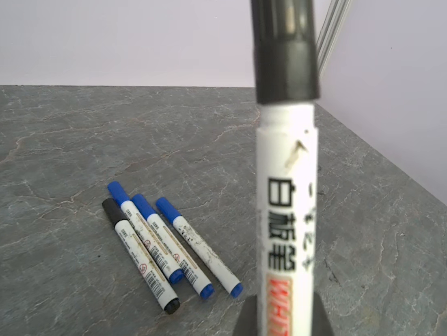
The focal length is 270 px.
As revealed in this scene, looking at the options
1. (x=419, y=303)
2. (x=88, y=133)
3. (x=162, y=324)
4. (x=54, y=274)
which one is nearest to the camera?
(x=162, y=324)

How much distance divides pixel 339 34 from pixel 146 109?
0.547 m

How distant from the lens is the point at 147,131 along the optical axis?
1.494 ft

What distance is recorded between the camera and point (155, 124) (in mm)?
475

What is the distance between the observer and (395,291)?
1.015 ft

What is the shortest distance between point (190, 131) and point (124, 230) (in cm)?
21.9

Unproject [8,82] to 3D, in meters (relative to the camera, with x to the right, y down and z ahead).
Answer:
(-0.316, -0.122, 0.478)

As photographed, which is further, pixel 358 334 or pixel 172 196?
pixel 172 196

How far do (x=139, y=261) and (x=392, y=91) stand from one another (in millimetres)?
625

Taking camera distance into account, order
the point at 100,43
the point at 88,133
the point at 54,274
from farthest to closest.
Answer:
the point at 100,43
the point at 88,133
the point at 54,274

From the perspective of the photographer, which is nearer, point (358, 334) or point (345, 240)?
point (358, 334)

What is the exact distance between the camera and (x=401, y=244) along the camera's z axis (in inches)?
14.54

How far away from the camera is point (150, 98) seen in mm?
537

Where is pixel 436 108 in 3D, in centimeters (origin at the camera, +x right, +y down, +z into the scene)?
(46.0, -11.9, 51.3)

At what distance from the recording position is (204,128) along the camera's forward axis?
1.629 ft

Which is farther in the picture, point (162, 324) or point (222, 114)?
point (222, 114)

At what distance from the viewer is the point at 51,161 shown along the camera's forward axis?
0.374 metres

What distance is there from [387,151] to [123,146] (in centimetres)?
57.3

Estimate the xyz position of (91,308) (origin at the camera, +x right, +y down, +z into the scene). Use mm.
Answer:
(-105, 107, 256)

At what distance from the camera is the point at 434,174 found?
527 millimetres

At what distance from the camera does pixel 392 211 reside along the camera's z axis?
424 mm

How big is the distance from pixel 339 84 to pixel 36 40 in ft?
2.129

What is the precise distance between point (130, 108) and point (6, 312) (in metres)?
0.317
